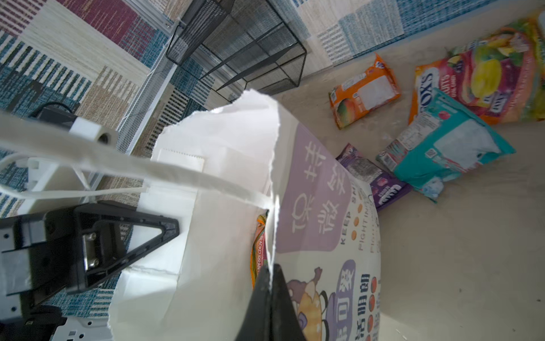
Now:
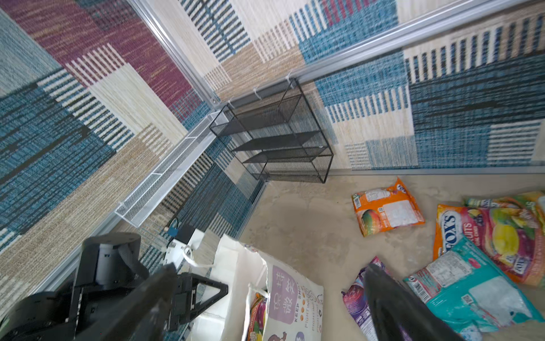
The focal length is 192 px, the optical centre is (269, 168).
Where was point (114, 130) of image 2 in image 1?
[68, 81]
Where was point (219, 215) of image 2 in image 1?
hidden
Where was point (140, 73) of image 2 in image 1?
[70, 8]
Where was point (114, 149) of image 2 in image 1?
[76, 101]
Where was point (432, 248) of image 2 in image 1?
[407, 119]
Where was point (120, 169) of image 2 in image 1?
[91, 120]
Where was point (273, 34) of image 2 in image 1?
out of view
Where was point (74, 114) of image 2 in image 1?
[17, 70]
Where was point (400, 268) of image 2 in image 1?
[373, 148]
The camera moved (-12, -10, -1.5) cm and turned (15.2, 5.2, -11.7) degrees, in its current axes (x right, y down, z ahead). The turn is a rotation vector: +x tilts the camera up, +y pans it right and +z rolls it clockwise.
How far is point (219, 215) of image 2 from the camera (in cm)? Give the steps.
Match in image 1: hidden, so can't triangulate
Depth by eye ≈ 82.0 cm
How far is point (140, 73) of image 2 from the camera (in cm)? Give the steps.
Match in image 1: (70, 8)
Lens distortion: small, but non-square pixels can throw off triangulation
Depth by eye ≈ 61.9 cm
